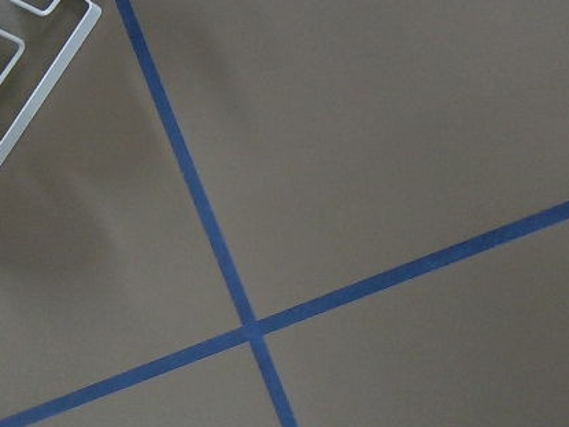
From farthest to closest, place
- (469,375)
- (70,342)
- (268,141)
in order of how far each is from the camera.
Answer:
1. (70,342)
2. (268,141)
3. (469,375)

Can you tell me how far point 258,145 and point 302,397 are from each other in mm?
161

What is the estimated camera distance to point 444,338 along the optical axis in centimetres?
38.6

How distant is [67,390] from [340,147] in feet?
0.802

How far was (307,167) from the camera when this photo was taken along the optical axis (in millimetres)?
403

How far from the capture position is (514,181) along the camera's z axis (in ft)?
1.236

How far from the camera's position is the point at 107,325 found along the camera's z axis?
431 mm

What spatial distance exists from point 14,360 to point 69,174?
0.133 m

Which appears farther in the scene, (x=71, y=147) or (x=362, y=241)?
(x=71, y=147)

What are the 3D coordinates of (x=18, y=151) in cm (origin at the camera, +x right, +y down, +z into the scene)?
(-18.5, -4.4, 44.5)

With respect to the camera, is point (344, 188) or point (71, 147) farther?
point (71, 147)

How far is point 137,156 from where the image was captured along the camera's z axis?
42.7cm

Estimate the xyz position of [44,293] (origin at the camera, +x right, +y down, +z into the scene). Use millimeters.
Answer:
(-163, 54, 440)

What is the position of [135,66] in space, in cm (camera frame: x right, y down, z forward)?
(-10.1, -10.0, 42.7)

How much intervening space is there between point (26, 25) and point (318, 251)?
259 mm

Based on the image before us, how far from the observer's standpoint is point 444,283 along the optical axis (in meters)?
0.385

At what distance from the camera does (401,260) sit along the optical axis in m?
0.391

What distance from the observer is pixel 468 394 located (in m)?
0.383

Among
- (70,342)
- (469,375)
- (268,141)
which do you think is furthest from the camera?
(70,342)

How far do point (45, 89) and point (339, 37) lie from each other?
20.6 cm

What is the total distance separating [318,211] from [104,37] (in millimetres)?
190

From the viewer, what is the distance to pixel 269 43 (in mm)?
408
